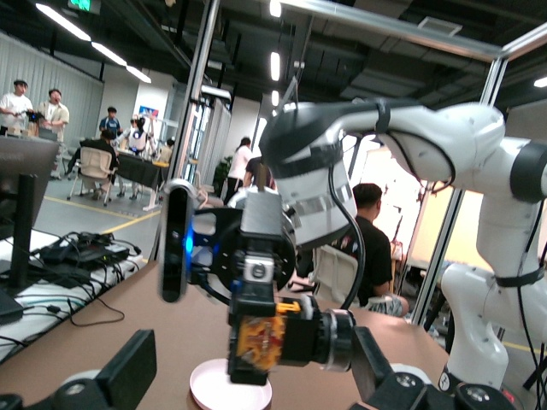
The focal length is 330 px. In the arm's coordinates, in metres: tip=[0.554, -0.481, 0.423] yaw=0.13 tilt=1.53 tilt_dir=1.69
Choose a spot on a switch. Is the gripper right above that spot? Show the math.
Switch: pixel (260, 341)
Going straight down, the gripper lands: below the image
Error right in the image ≈ 0.004 m
Error up in the image ≈ 0.016 m
Image right, in the arm's axes = (cos(yaw), sin(yaw)) = (cos(0.13), sin(0.13)) = (0.992, 0.130)
Image up, in the arm's axes = (-sin(yaw), cos(yaw)) = (-0.130, 0.992)
Move = error right × image right + error up × image up = 0.004 × (0.992, 0.130) + 0.016 × (-0.130, 0.992) = (0.002, 0.016) m
Goal = tip + move = (0.554, -0.481) + (0.002, 0.016) = (0.556, -0.465) m
Distance to move = √(0.002² + 0.016²) = 0.016 m
Lined up (within 0.02 m)? 0.016 < 0.02, so yes
